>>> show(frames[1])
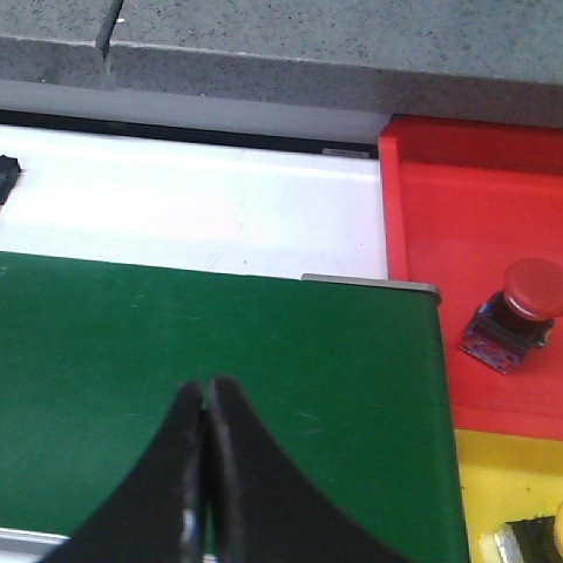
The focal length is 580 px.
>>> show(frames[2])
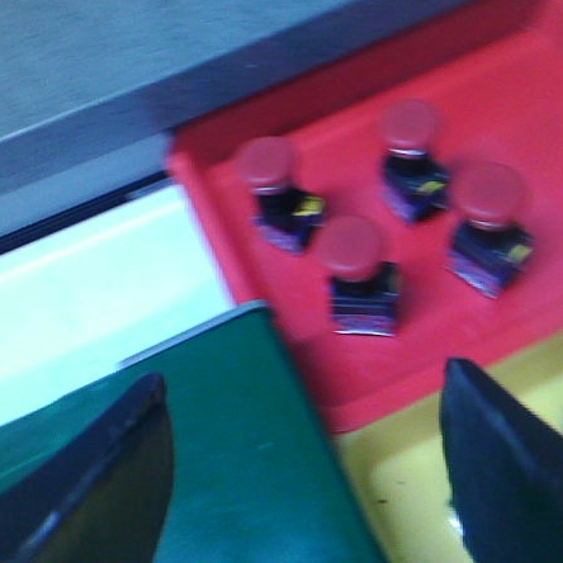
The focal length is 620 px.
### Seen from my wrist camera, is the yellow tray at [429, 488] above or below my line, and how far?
15.7 cm down

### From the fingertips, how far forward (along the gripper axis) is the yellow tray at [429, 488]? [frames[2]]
15.7 cm

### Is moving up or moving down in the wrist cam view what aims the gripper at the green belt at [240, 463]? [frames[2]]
down

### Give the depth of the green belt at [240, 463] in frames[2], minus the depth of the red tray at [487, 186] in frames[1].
-19.6 cm

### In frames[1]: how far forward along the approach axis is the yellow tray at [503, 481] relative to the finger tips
17.8 cm

